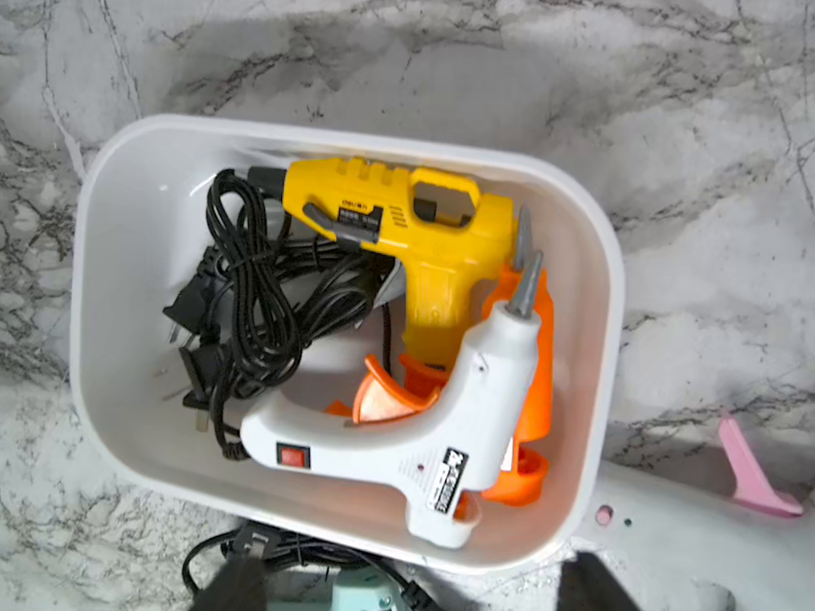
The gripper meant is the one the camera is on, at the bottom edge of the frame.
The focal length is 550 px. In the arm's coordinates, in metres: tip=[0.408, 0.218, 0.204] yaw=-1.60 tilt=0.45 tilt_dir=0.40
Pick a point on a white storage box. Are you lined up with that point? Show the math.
White storage box: pixel (145, 191)
Going straight down, the gripper lands at: (476, 403)
Error right in the image ≈ -0.172 m
Error up in the image ≈ 0.082 m
Image right, in the arm's axes = (cos(yaw), sin(yaw)) = (cos(-1.60), sin(-1.60)) = (-0.029, -1.000)
Image up, in the arm's axes = (-sin(yaw), cos(yaw)) = (1.000, -0.029)
Move = error right × image right + error up × image up = -0.172 × (-0.029, -1.000) + 0.082 × (1.000, -0.029) = (0.087, 0.170) m
Goal = tip + move = (0.408, 0.218) + (0.087, 0.170) = (0.495, 0.388) m
Length of the move = √(0.087² + 0.170²) = 0.191 m
Lined up (within 0.02 m)? 0.191 ≥ 0.02, so no
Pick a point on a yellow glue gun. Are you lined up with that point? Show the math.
Yellow glue gun: pixel (389, 208)
Going straight down, the gripper lands at: (476, 403)
Error right in the image ≈ -0.040 m
Error up in the image ≈ 0.072 m
Image right, in the arm's axes = (cos(yaw), sin(yaw)) = (cos(-1.60), sin(-1.60)) = (-0.029, -1.000)
Image up, in the arm's axes = (-sin(yaw), cos(yaw)) = (1.000, -0.029)
Move = error right × image right + error up × image up = -0.040 × (-0.029, -1.000) + 0.072 × (1.000, -0.029) = (0.073, 0.038) m
Goal = tip + move = (0.408, 0.218) + (0.073, 0.038) = (0.481, 0.256) m
Length of the move = √(0.073² + 0.038²) = 0.082 m
Lined up (within 0.02 m)? 0.082 ≥ 0.02, so no
